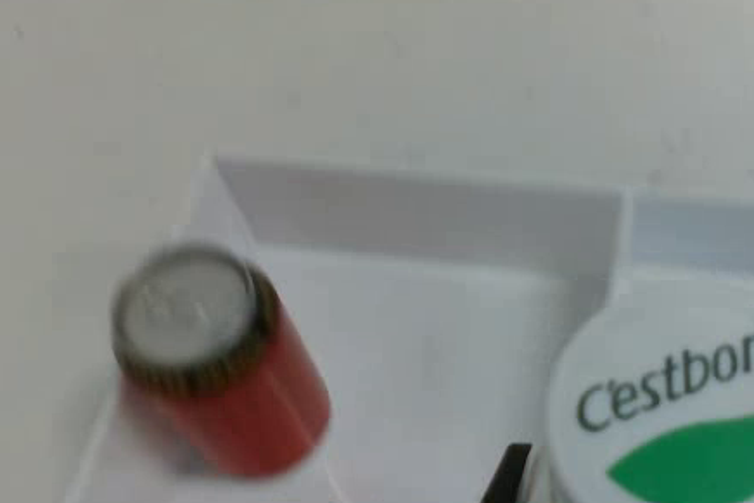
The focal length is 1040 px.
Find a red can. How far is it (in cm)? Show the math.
Position in the image: (208, 344)
Opposite edges: (168, 417), (281, 303)
Span in pixels = √((281 − 168)² + (417 − 303)²) = 161 px
Physical span ≈ 6.0 cm
Distance = focal length × physical span ÷ span in pixels = 1040 × 6.0 ÷ 161 = 38.8 cm
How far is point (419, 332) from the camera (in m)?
0.484
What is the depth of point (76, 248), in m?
0.525
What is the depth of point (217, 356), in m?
0.369
